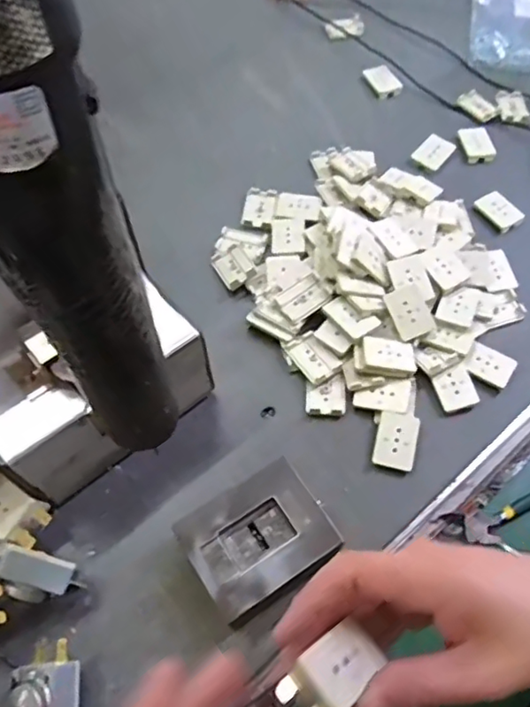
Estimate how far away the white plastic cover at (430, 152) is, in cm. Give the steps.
Endpoints: (446, 139), (420, 166)
Actual size ≈ 3.4 cm
Size in the image = √((446 - 420)² + (166 - 139)²) = 37 px
Focal length ≈ 560 px
Depth = focal length × actual size / size in the image = 560 × 3.4 / 37 = 51.5 cm
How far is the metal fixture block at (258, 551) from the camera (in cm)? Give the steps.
Endpoints: (199, 579), (318, 502)
Actual size ≈ 8.5 cm
Size in the image = √((318 - 199)² + (579 - 502)²) = 142 px
Depth = focal length × actual size / size in the image = 560 × 8.5 / 142 = 33.5 cm
